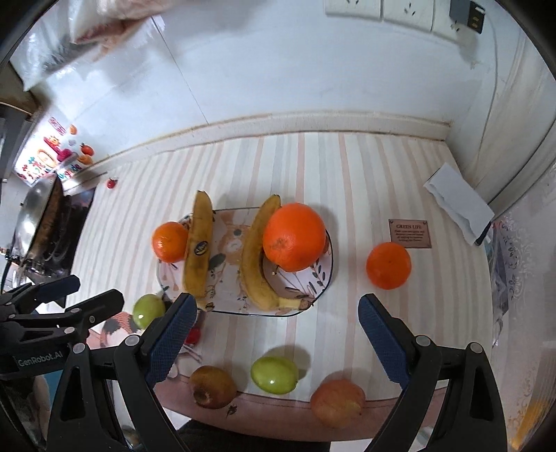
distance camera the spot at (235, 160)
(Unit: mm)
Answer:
about 415 millimetres
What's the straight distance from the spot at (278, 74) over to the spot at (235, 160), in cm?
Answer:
about 19.4 centimetres
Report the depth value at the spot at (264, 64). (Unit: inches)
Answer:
about 11.2 inches
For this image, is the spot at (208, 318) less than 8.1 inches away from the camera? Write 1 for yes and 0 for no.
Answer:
0
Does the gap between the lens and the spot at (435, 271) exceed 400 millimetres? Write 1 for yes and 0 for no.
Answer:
0
